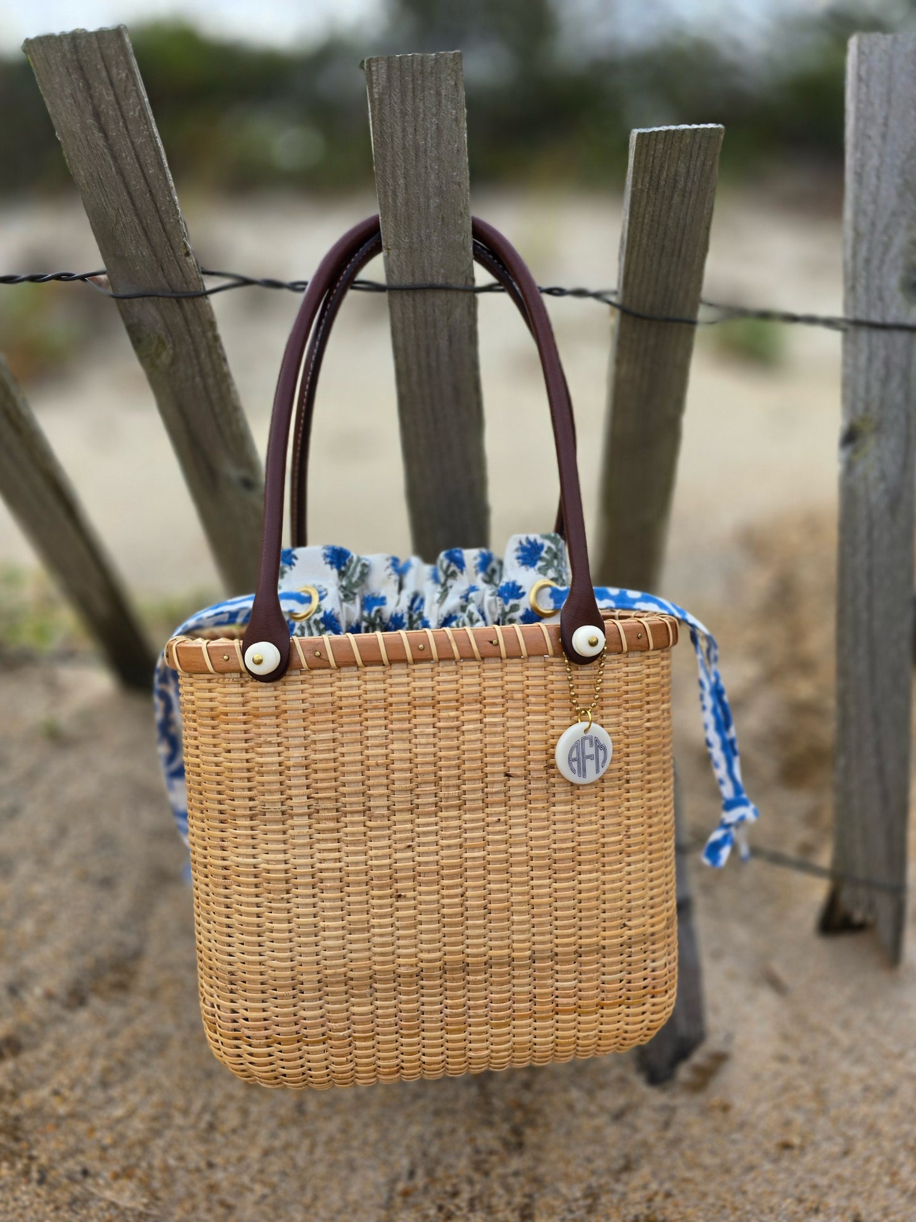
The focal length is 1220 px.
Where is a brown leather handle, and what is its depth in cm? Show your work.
Location: (283, 415)
Edge pixels: (247, 668), (536, 286)
Size in pixels = √((536 − 247)² + (668 − 286)²) = 479 px
Real size ≈ 23.6 cm
Depth = focal length × real size / size in pixels = 1220 × 23.6 / 479 = 60.1 cm
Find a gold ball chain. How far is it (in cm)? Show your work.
Location: (573, 701)
Edge pixels: (589, 728), (602, 649)
Size in pixels = √((602 − 589)² + (728 − 649)²) = 80 px
Real size ≈ 3.9 cm
Depth = focal length × real size / size in pixels = 1220 × 3.9 / 80 = 59.5 cm
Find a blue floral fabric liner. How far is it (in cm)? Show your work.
Location: (463, 607)
Edge pixels: (184, 622), (717, 676)
Size in pixels = √((717 − 184)² + (676 − 622)²) = 536 px
Real size ≈ 28.9 cm
Depth = focal length × real size / size in pixels = 1220 × 28.9 / 536 = 65.8 cm
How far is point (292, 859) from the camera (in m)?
0.583
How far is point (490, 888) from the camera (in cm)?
58.8
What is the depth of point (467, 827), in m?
0.586
